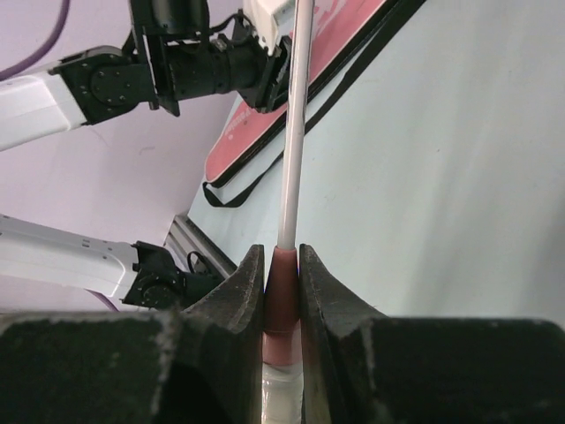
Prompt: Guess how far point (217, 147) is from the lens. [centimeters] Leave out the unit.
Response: 67.0

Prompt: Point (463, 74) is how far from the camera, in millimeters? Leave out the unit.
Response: 329

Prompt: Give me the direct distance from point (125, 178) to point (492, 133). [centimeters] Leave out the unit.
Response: 68.0

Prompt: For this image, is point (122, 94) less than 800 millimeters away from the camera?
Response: yes

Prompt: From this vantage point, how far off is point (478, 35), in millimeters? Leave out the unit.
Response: 329

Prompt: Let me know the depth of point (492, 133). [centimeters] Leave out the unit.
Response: 29.2

